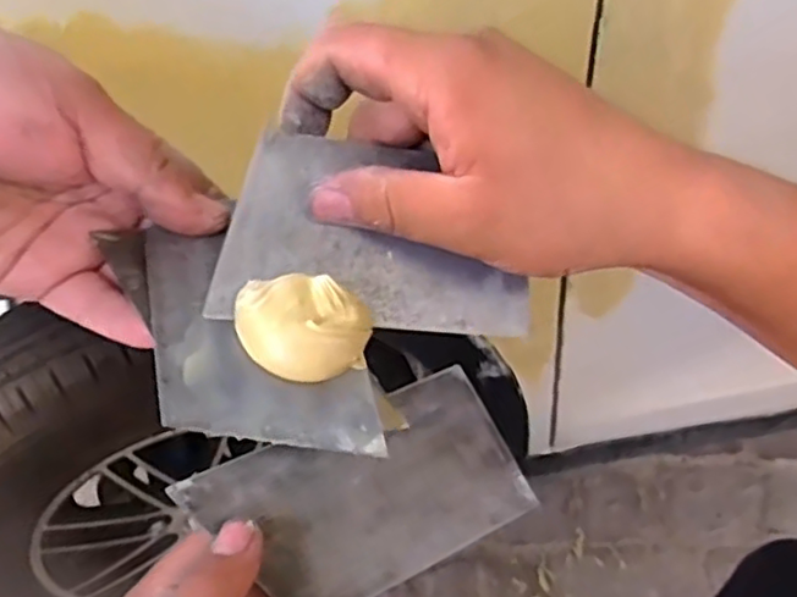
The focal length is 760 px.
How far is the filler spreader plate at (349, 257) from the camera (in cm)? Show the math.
Edges: (213, 271), (529, 293)
True span: about 12.9 cm
Span in the image = sqrt((529 - 213)^2 + (293 - 271)^2) = 317 px
Distance from the camera = focal length * true span / span in the image = 760 * 12.9 / 317 = 30.9 cm
